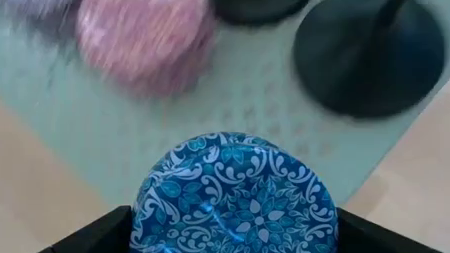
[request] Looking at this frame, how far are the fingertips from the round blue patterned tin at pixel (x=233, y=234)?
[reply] Roughly 2.1 cm
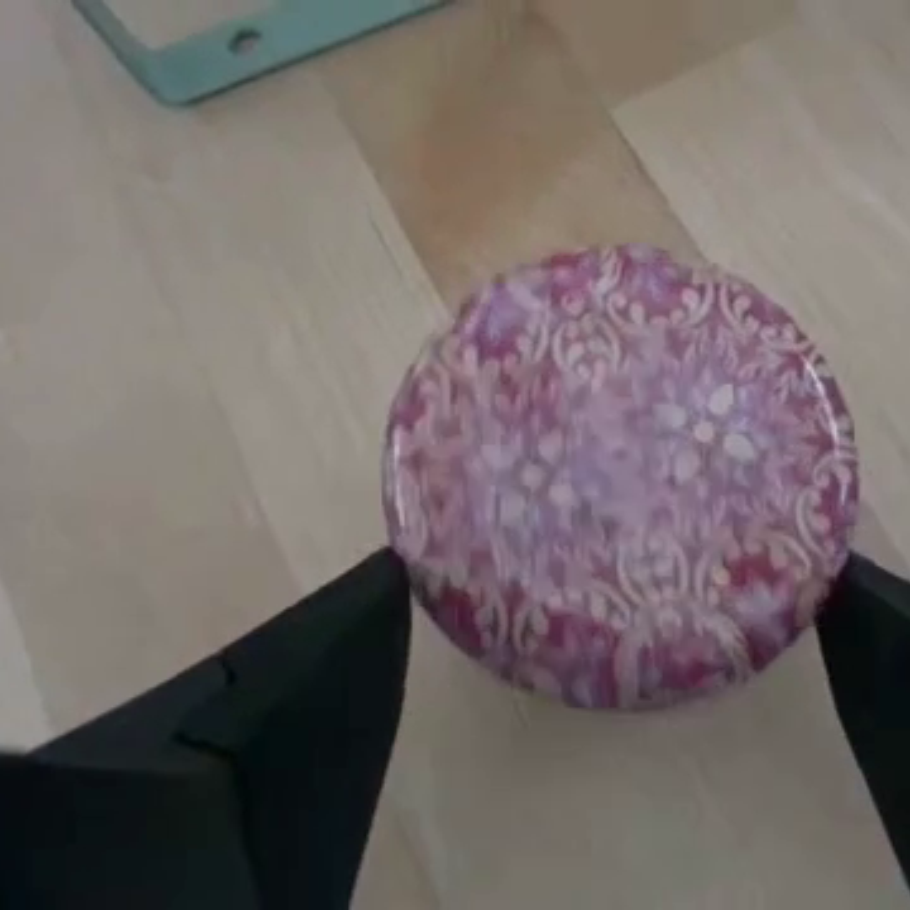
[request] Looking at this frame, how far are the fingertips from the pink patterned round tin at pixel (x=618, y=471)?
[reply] Roughly 2.1 cm
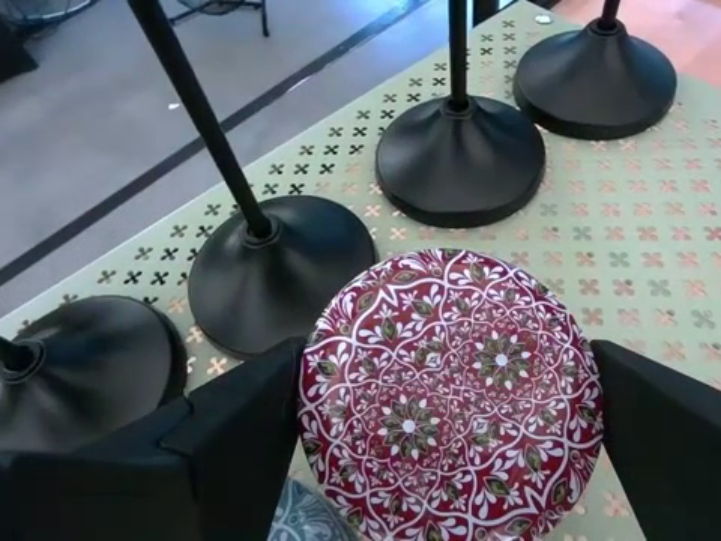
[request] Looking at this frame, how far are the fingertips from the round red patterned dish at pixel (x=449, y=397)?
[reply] Roughly 1.9 cm
